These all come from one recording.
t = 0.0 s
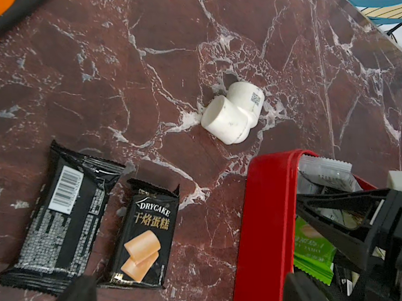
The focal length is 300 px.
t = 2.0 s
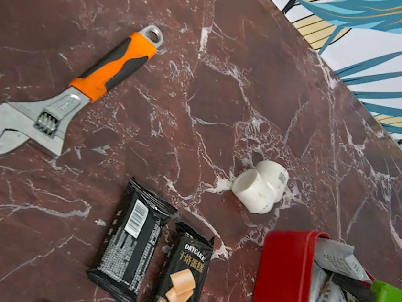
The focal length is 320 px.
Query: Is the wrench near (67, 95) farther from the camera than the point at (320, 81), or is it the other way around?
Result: The point at (320, 81)
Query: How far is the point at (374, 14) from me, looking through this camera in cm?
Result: 55.4 cm
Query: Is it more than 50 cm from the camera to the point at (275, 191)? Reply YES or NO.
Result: NO
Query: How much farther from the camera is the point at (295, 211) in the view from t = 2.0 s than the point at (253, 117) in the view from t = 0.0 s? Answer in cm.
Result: 16.4 cm
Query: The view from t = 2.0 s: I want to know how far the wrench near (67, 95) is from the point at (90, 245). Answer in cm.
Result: 11.4 cm
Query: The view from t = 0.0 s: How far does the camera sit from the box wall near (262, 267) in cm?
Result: 27.5 cm
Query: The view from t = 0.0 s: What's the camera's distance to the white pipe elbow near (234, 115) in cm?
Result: 27.6 cm
